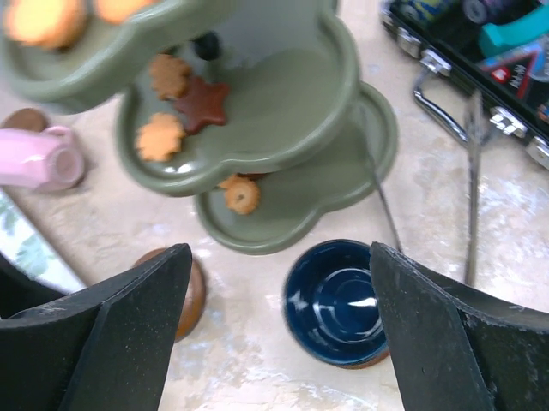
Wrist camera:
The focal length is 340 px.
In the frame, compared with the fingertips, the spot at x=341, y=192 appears higher.
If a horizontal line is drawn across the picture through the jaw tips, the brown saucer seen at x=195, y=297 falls below it.
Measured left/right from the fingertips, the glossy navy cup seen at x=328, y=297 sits 4.6cm right.
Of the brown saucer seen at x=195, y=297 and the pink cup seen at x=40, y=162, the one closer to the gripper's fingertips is the brown saucer.
